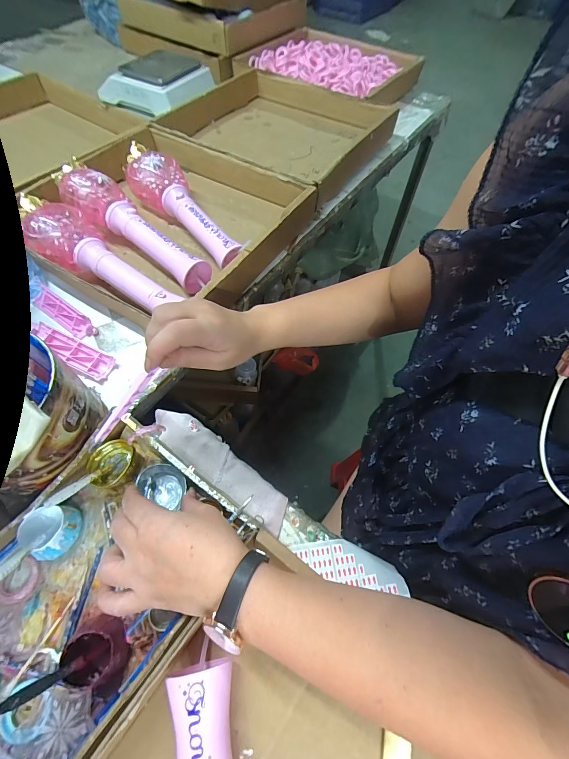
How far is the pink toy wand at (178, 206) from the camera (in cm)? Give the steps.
Endpoints: (129, 146), (227, 265)
True size: about 24.8 cm
Apparent size = sqrt((227 - 129)^2 + (265 - 146)^2) = 154 px
Focal length: about 330 px
Distance from the camera = focal length * true size / apparent size = 330 * 24.8 / 154 = 53.1 cm
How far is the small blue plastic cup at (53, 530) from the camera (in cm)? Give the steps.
Endpoints: (16, 532), (81, 532)
True size: about 6.0 cm
Apparent size = 81 - 16 = 65 px
Distance from the camera = focal length * true size / apparent size = 330 * 6.0 / 65 = 30.5 cm
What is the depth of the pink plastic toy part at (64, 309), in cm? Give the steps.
Endpoints: (37, 292), (93, 336)
True size: about 9.9 cm
Apparent size = sqrt((93 - 37)^2 + (336 - 292)^2) = 71 px
Distance from the camera = focal length * true size / apparent size = 330 * 9.9 / 71 = 46.0 cm
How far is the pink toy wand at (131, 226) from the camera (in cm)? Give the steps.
Endpoints: (61, 168), (211, 279)
True size: about 28.3 cm
Apparent size = sqrt((211 - 61)^2 + (279 - 168)^2) = 187 px
Distance from the camera = focal length * true size / apparent size = 330 * 28.3 / 187 = 49.9 cm
